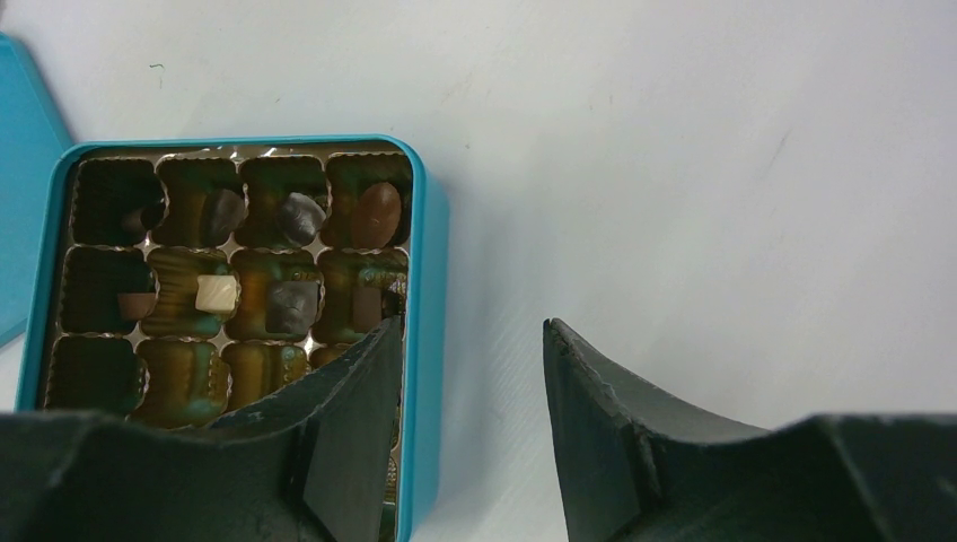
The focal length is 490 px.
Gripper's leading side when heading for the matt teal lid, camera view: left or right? left
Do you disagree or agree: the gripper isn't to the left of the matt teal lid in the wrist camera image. agree
